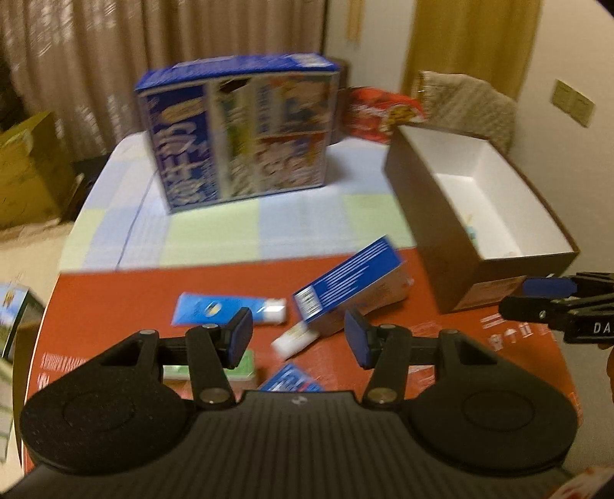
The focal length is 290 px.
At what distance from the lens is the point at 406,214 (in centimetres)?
46.2

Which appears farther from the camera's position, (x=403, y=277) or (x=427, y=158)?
(x=427, y=158)

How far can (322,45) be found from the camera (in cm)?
120.0

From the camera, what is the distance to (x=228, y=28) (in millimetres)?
1060

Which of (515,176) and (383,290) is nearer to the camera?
(383,290)

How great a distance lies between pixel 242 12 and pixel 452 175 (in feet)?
3.970

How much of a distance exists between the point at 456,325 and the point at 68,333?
1.753 feet

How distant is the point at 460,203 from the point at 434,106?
32.0 cm

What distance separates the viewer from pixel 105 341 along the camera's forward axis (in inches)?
11.44

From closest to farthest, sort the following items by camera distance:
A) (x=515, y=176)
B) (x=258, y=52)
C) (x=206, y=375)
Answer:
(x=206, y=375), (x=515, y=176), (x=258, y=52)

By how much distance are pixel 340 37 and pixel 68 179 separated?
133.3 cm

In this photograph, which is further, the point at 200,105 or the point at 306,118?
the point at 306,118

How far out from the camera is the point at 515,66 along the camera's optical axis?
603 millimetres

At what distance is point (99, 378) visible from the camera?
0.185 feet

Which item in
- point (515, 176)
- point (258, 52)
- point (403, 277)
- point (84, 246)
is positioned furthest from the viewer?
point (258, 52)

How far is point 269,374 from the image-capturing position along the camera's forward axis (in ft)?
0.954

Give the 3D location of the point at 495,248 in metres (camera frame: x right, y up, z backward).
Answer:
(0.358, -0.009, -0.435)

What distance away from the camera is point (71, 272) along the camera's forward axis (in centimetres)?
35.3

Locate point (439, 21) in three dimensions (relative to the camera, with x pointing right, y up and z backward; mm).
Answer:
(365, 579, -510)

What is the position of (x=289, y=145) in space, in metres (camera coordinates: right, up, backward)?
(-0.015, 0.152, -0.425)

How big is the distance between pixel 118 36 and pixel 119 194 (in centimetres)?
117.4

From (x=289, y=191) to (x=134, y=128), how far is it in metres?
1.375

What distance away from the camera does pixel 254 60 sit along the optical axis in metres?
0.350
